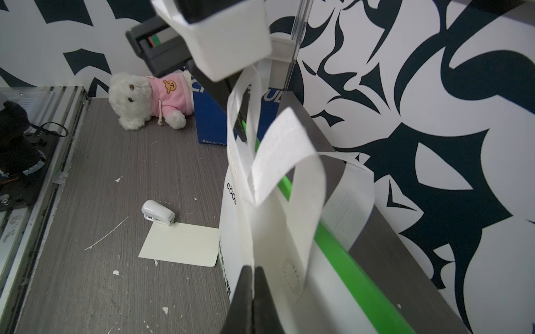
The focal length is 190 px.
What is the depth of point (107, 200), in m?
0.388
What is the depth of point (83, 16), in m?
0.486
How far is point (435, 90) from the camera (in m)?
0.369
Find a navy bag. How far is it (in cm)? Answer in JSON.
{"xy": [208, 121], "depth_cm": 45.8}
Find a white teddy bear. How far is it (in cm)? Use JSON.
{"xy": [145, 98], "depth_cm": 49.0}
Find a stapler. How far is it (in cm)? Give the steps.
Pixel: (157, 212)
Edges: (142, 207), (174, 218)
Size in pixels = sqrt((174 - 142)^2 + (218 - 207)^2) = 34 px
Real size: about 6.2 cm
Distance from the camera = focal length * real size / size in pixels = 190 * 6.2 / 34 = 34.6 cm
